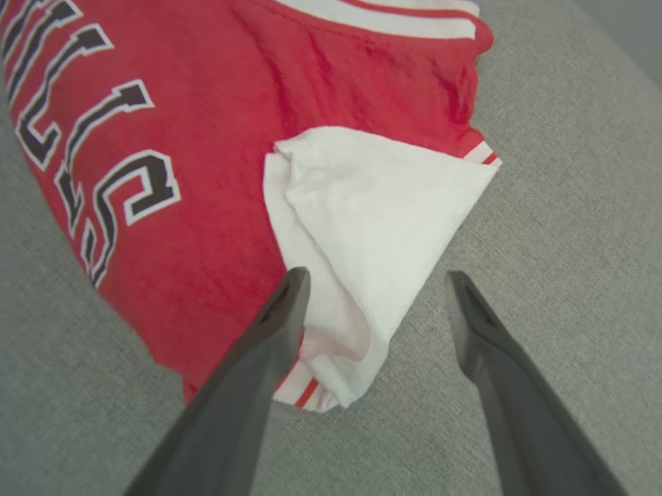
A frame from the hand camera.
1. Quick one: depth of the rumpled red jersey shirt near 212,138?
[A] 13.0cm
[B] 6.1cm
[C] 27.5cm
A
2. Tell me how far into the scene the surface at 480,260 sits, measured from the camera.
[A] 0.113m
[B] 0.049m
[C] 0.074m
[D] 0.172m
D
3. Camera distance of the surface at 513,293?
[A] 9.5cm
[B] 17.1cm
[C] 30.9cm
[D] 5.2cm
B
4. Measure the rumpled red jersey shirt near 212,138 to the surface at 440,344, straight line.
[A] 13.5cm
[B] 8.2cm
A
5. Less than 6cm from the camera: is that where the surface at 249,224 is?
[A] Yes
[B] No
B
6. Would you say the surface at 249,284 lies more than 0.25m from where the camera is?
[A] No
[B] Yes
A
